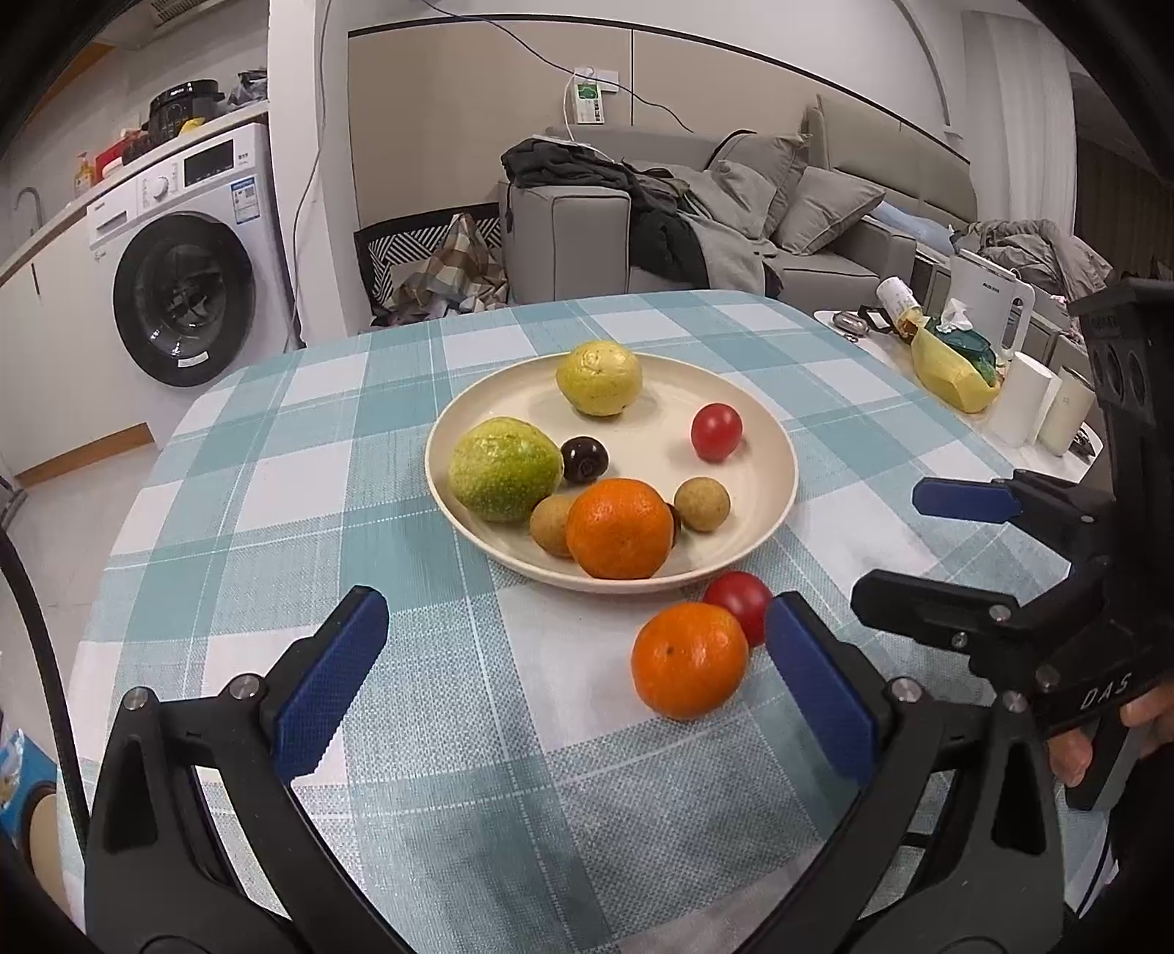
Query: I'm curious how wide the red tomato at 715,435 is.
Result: 2.9 cm
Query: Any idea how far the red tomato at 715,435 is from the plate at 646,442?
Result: 4.5 cm
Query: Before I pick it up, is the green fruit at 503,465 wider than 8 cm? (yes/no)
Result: No
